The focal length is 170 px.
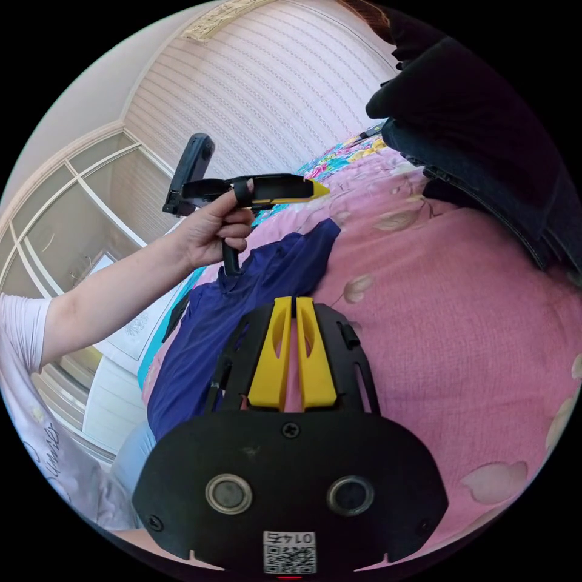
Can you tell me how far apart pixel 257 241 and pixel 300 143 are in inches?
52.42

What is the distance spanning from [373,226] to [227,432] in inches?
9.45

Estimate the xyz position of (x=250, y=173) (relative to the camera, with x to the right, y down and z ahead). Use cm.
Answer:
(-41.1, -127.1, 146.3)

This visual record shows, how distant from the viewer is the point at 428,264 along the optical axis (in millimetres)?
115

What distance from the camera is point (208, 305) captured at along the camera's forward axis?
487mm

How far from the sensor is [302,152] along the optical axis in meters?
1.203

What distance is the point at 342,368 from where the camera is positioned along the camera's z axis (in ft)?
0.227

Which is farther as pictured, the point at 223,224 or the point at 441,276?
the point at 223,224

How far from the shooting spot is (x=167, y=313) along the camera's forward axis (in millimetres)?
1155

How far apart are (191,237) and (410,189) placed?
0.312m

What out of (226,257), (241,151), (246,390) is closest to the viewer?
(246,390)

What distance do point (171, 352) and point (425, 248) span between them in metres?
0.645

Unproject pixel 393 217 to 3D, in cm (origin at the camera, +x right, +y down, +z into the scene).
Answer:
(13.1, -9.8, 17.6)

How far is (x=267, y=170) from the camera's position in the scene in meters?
1.410

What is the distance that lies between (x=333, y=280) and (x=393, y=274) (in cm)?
6.8

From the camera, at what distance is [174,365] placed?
37.9 cm

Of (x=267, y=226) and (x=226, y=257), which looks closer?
(x=226, y=257)

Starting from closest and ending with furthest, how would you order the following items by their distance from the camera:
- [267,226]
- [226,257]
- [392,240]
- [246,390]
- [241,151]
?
[246,390]
[392,240]
[226,257]
[267,226]
[241,151]

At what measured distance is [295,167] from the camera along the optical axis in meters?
1.343

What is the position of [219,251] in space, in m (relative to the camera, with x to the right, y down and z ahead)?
(-0.093, -0.060, 0.210)

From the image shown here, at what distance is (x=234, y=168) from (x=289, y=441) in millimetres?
2027

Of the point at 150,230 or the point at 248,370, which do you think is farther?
the point at 150,230

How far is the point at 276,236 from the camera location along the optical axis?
1.398ft
